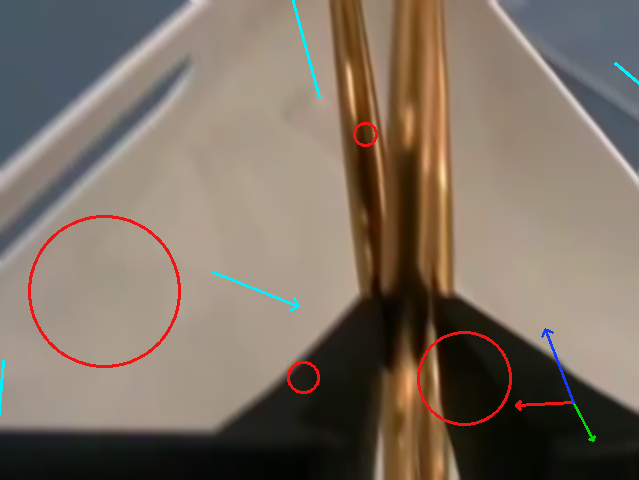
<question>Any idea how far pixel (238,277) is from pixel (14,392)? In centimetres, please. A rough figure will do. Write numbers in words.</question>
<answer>Six centimetres.</answer>
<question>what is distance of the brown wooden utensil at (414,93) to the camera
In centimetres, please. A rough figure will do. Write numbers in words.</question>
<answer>Nine centimetres.</answer>
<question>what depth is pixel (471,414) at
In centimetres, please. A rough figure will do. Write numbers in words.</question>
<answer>Eight centimetres.</answer>
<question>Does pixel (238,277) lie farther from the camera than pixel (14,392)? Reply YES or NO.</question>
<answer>YES.</answer>
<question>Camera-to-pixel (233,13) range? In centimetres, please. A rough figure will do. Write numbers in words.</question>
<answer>Sixteen centimetres.</answer>
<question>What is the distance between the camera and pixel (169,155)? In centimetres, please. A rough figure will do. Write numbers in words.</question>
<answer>Sixteen centimetres.</answer>
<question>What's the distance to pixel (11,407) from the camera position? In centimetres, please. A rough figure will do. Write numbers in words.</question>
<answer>Fourteen centimetres.</answer>
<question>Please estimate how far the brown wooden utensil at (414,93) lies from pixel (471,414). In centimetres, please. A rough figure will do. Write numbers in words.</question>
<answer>Five centimetres.</answer>
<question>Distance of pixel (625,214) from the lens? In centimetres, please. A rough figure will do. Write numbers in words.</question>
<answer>Twelve centimetres.</answer>
